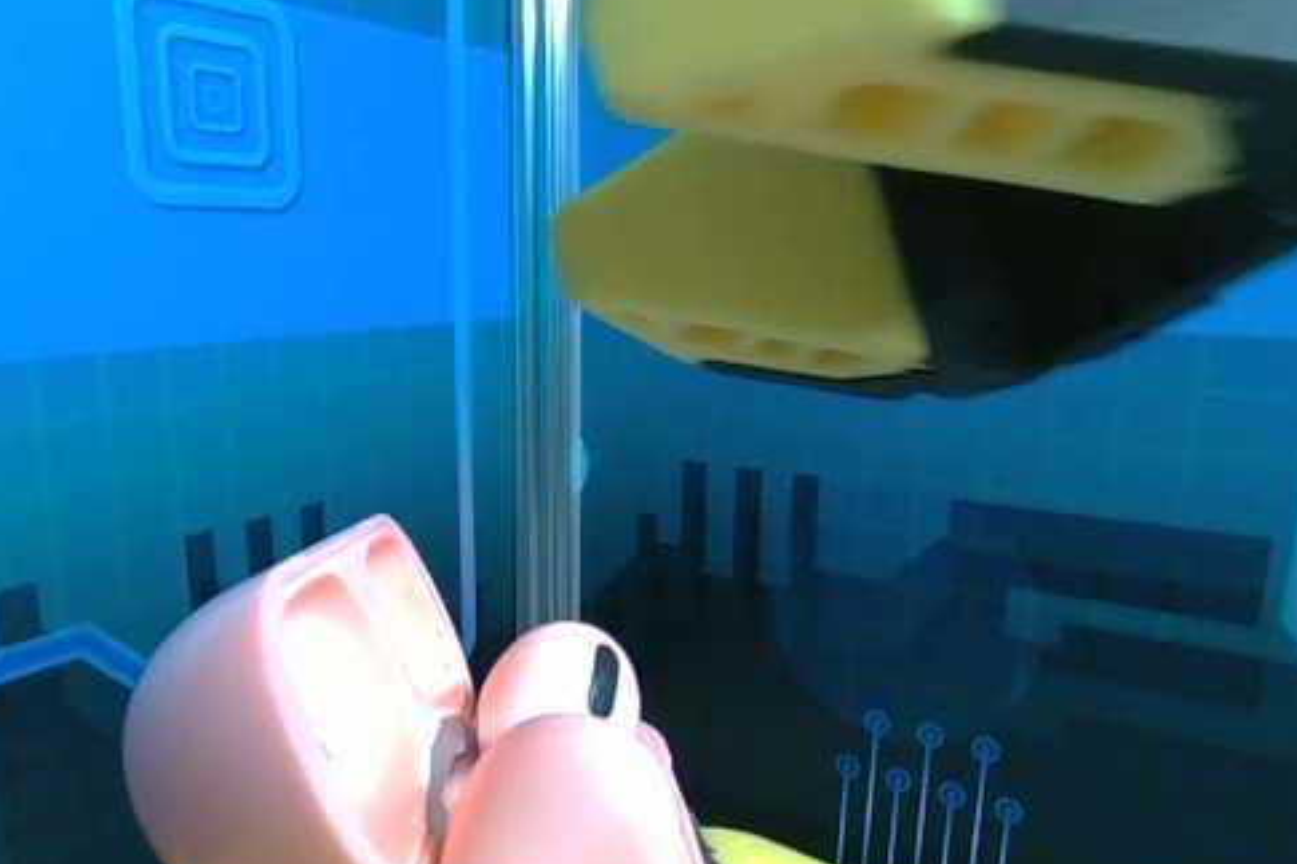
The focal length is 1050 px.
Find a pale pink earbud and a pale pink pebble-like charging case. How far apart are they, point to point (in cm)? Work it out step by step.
Pale pink earbud: pixel (560, 859), depth ≈ 6.0 cm
Pale pink pebble-like charging case: pixel (282, 720), depth ≈ 5.8 cm
Offset in the image plane ≈ 1.8 cm
Depth offset = 6.0 − 5.8 = 0.2 cm
Straight-line distance = √(offset in the image plane² + depth offset²) = √(1.8² + 0.2²) = 1.8 cm
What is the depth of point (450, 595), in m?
0.787
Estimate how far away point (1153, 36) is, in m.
0.084
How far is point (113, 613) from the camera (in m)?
0.560
